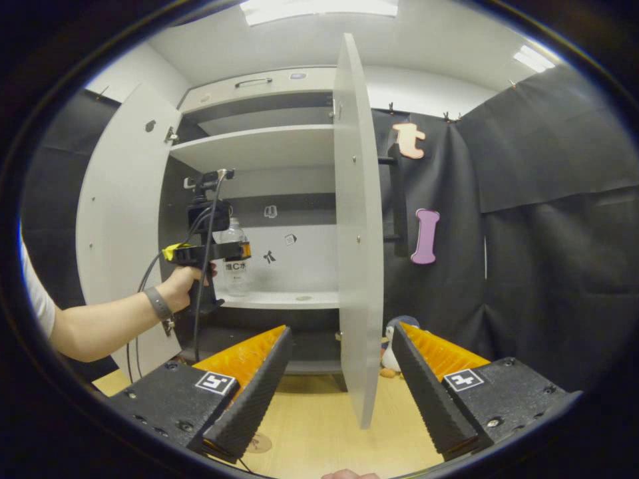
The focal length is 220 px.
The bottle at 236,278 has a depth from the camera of 20.6 inches.
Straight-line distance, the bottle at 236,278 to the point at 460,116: 57.0 inches.
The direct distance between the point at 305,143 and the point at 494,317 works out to 50.9 inches.
